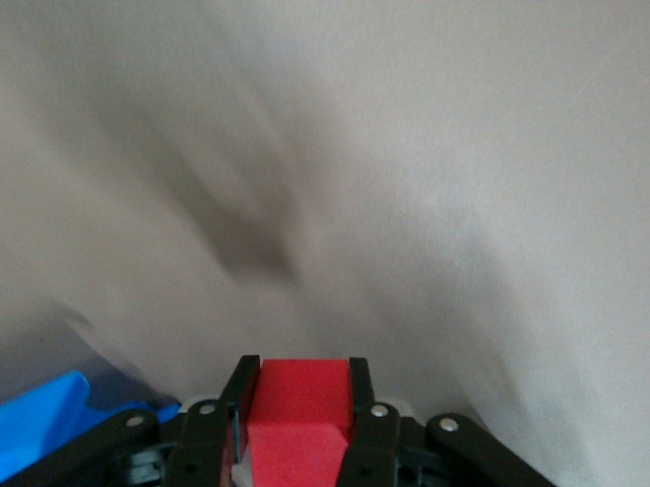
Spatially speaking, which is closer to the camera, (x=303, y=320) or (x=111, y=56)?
(x=111, y=56)

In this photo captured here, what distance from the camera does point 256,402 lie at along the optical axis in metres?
0.13

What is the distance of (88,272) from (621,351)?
0.34m

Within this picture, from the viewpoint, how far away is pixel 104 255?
22.6cm

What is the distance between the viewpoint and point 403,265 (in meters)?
0.23

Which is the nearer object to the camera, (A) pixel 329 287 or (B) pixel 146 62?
(B) pixel 146 62

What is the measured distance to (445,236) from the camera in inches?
8.84

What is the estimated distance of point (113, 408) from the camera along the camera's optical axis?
26.8 centimetres

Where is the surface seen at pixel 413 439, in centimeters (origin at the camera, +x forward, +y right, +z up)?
(11.1, 2.4, -5.5)

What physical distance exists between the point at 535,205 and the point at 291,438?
0.18m

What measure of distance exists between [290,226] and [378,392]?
5.40 inches

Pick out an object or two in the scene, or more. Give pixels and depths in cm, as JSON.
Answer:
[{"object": "red cube", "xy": [301, 406], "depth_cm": 13.1}]

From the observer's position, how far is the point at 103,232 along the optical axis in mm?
220

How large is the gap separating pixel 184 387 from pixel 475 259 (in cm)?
20.8

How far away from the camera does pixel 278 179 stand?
20.9cm

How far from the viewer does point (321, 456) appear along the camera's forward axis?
5.01 inches

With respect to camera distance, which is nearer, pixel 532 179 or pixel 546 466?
pixel 532 179

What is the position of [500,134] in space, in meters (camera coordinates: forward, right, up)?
(0.199, 0.087, 0.058)
